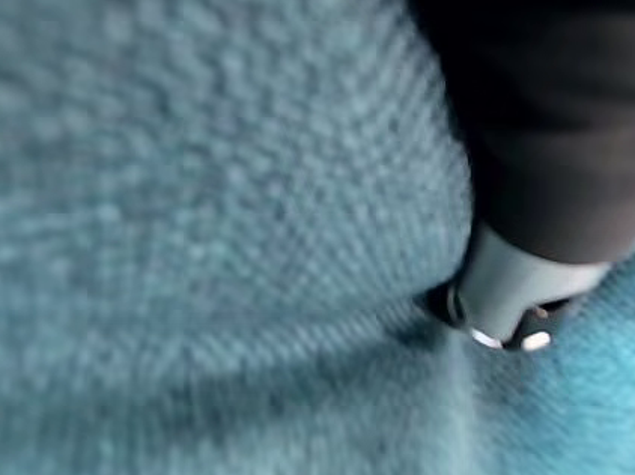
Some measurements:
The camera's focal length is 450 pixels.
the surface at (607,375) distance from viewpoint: 8.9 centimeters
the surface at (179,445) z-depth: 6.6 centimeters
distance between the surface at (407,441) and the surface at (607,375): 4.5 centimeters
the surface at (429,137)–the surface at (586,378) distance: 6.7 centimeters
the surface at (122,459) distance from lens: 6.4 centimeters
